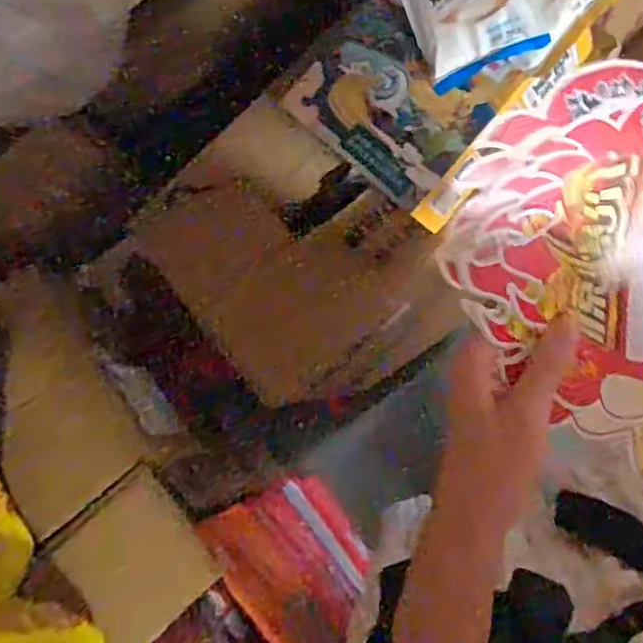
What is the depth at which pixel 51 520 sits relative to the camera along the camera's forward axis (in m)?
0.879

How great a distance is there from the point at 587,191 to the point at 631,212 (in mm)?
30

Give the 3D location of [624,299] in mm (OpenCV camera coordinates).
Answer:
(161, -12, 332)

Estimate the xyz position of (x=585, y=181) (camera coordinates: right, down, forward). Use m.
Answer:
(0.134, -0.071, 0.311)

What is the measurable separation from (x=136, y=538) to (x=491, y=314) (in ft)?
2.149

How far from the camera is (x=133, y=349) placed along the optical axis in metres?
0.891

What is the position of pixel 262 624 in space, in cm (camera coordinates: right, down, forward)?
(-4.3, 30.9, 85.5)

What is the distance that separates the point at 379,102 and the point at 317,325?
1.019 feet

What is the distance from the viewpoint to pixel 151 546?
2.925 ft

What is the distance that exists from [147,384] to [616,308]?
667 millimetres

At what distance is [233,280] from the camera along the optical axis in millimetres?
907

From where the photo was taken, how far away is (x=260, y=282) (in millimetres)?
913

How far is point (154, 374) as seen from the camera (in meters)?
0.906

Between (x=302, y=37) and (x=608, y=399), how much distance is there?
649mm

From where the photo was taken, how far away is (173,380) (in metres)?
0.915

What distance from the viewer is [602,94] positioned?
0.967 feet

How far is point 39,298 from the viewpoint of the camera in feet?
2.798
